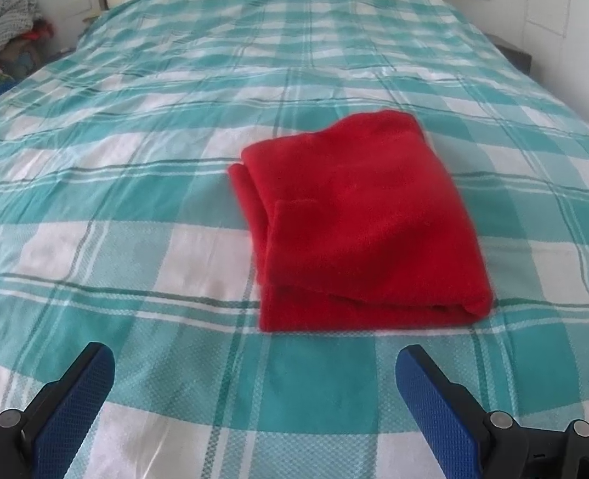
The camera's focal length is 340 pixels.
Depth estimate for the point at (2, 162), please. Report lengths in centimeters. 41.4cm.
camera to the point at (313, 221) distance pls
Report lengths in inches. 9.8in.
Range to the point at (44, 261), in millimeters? 266mm.
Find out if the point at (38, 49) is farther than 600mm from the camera Yes.
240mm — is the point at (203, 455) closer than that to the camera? Yes.
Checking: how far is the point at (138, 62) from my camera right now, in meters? 0.758m.
